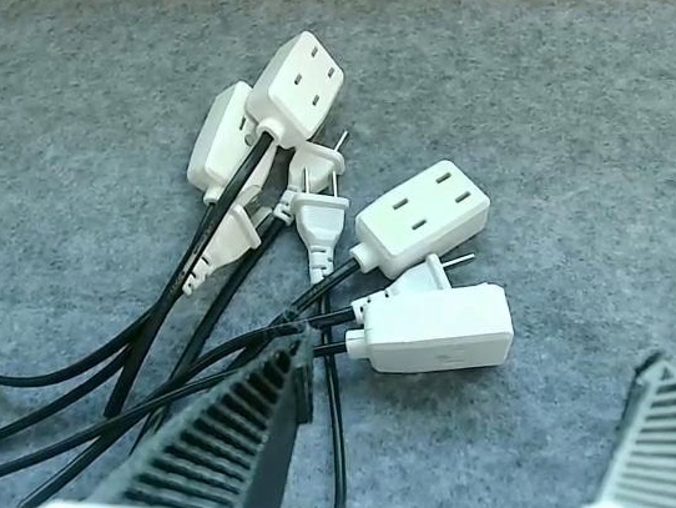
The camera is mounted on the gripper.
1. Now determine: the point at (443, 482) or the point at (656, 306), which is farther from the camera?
the point at (656, 306)
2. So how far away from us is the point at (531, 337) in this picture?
approx. 233 mm
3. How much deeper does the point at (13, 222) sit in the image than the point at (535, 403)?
approx. 77 mm
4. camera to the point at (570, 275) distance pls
approx. 248 mm
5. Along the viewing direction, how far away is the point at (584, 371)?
approx. 222 mm
